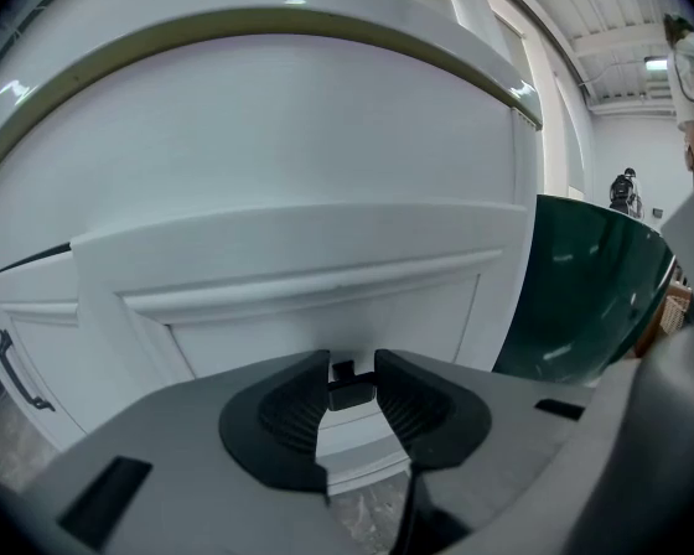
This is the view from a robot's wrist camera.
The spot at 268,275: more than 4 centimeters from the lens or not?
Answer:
yep
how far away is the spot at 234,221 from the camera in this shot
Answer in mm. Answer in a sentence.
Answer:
The camera is separated from the spot at 234,221 by 72 millimeters.
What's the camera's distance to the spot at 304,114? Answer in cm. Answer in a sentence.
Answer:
The distance between the lens and the spot at 304,114 is 6.4 centimeters.
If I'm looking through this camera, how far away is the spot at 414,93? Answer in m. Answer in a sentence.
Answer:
The camera is separated from the spot at 414,93 by 0.071 meters.
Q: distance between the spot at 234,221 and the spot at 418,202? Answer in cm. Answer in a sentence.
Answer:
The estimated distance from the spot at 418,202 to the spot at 234,221 is 9.4 centimeters.
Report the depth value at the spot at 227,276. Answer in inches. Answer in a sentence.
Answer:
The spot at 227,276 sits 3.1 inches from the camera.
